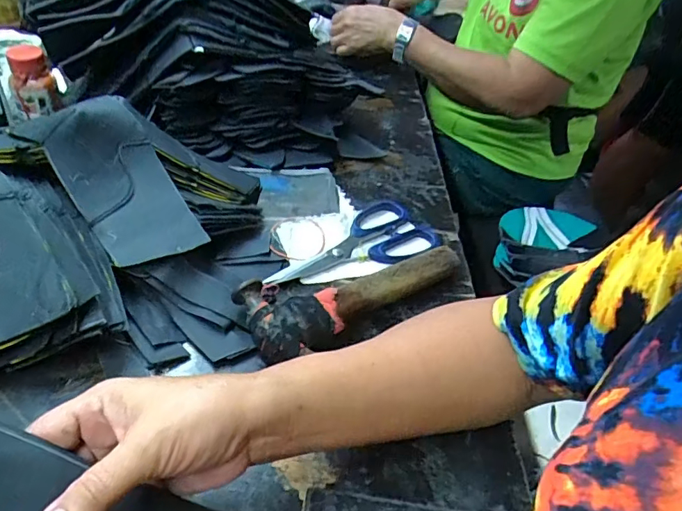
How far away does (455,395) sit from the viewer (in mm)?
336

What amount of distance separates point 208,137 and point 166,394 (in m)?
0.411

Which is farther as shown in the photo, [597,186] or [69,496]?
[597,186]

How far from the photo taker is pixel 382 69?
85.9 cm

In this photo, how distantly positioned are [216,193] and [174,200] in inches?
2.03

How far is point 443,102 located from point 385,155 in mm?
329

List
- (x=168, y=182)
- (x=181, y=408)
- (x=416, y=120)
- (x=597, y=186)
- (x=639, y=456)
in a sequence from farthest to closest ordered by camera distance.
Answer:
(x=597, y=186) → (x=416, y=120) → (x=168, y=182) → (x=181, y=408) → (x=639, y=456)

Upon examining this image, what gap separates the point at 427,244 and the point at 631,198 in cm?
132.8

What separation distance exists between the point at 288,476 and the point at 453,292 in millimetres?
244

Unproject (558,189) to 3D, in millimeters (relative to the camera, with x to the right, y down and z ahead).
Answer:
(429, -132, 1017)

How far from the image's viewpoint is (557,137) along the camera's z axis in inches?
38.24

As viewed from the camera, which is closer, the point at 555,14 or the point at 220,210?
the point at 220,210

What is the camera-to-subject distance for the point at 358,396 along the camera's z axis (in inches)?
11.94

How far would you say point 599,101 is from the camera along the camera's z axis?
934 millimetres

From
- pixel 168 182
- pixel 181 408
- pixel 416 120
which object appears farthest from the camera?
pixel 416 120

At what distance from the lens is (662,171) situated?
5.105 feet

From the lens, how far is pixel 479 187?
0.954m

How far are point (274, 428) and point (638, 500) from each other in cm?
17.2

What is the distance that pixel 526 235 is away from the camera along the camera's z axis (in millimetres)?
934

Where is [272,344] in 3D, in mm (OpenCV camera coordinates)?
(-53, 69, 380)

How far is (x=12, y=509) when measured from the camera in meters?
0.218

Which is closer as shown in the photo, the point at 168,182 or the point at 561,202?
the point at 168,182

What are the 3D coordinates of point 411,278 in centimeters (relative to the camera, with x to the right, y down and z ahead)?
(6.5, 2.2, 46.9)
